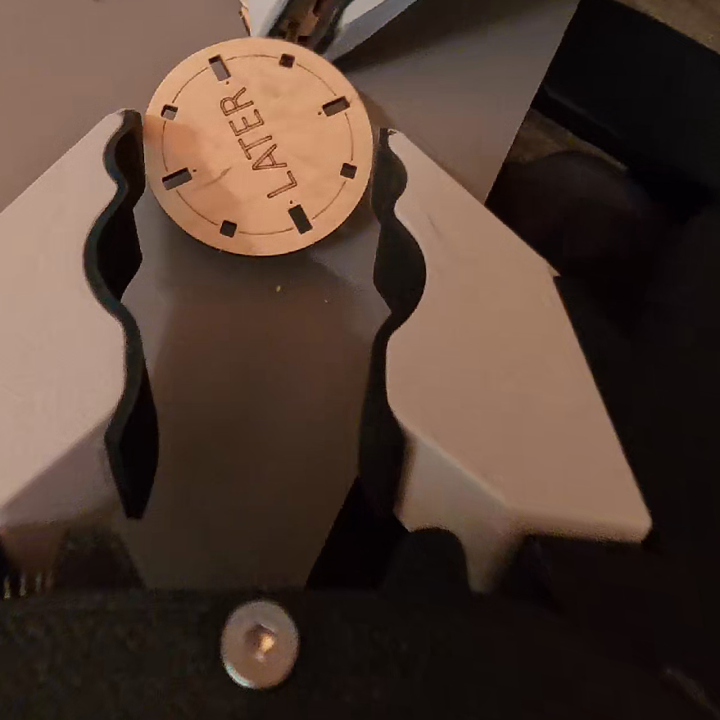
Operator: Guess how far the spot at pixel 597,170 is from the lens.
Robot: 33.2 centimetres.
Operator: Which is farther away in this picture, the spot at pixel 447,280 or the spot at pixel 571,698?
Robot: The spot at pixel 447,280.
Operator: Between the spot at pixel 609,332 and the spot at pixel 644,669, which is at greater depth?
Robot: The spot at pixel 609,332.
Operator: Estimate how far the spot at pixel 609,332 lies from the spot at pixel 447,280 in the physical scene.
Robot: 2.1 centimetres.
Operator: What is the depth value of the spot at pixel 152,364?
Robot: 15.0 centimetres.
Operator: The spot at pixel 597,170 to the spot at pixel 571,698, how far?
Robot: 31.7 centimetres.
